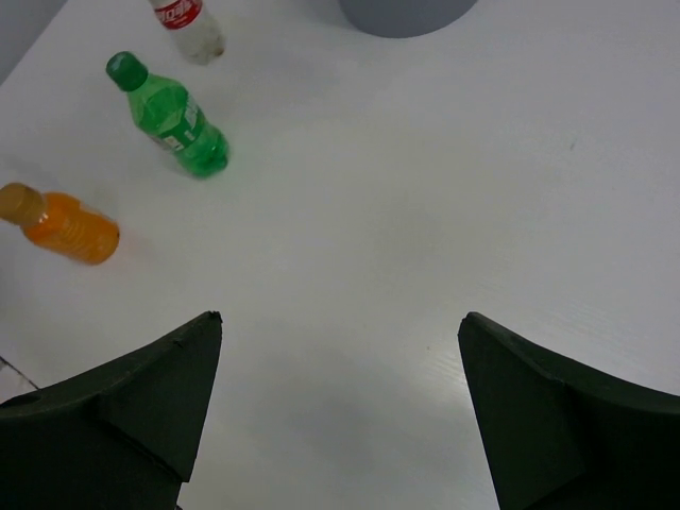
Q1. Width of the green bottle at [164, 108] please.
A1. Around 5.9 centimetres, I'd say.

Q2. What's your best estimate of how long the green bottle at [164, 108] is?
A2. Looks like 15.9 centimetres.

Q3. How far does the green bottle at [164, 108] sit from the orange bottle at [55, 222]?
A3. Around 17.0 centimetres.

